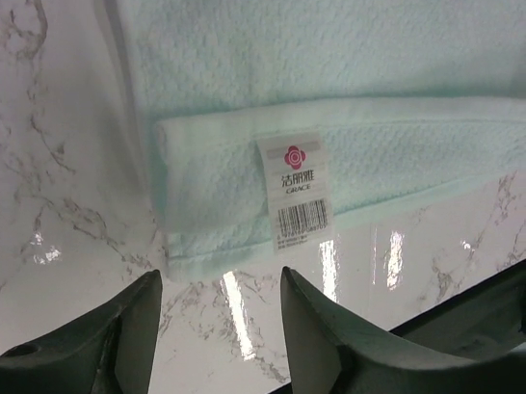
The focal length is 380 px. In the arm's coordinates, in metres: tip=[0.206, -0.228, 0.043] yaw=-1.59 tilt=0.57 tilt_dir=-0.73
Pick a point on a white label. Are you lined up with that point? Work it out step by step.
White label: at (296, 162)
Where the gripper would land: (193, 245)
Gap right in the picture ≈ 0.043 m
Gap up in the picture ≈ 0.038 m
Picture right, in the arm's axes = (cos(yaw), sin(yaw)) = (cos(-1.59), sin(-1.59)) = (-0.019, -1.000)
Picture up, in the arm's axes = (-sin(yaw), cos(yaw)) = (1.000, -0.019)
Move = gap right × picture right + gap up × picture up = 0.043 × (-0.019, -1.000) + 0.038 × (1.000, -0.019) = (0.037, -0.044) m
Goal = tip + move = (0.206, -0.228) + (0.037, -0.044) = (0.243, -0.272) m
Distance to move = √(0.037² + (-0.044)²) = 0.057 m
Lined up (within 0.02 m)? 0.057 ≥ 0.02, so no
